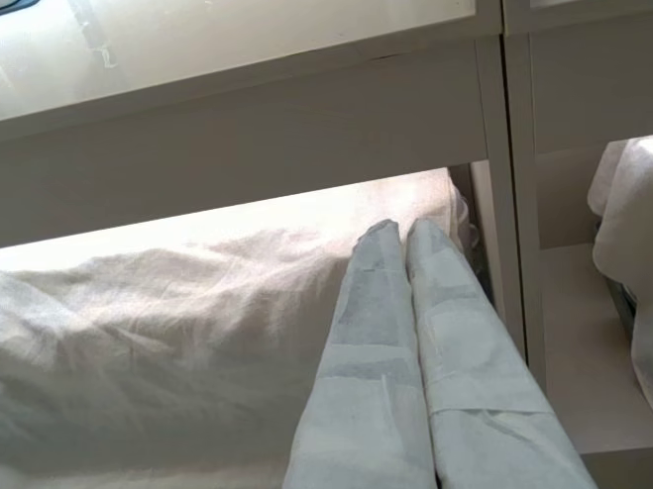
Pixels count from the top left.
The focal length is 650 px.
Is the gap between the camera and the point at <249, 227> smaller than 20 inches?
No.

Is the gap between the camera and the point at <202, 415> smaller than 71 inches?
Yes.

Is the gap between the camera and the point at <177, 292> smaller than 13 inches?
No.

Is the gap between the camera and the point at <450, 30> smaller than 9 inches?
No.

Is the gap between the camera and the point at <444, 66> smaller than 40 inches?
Yes.

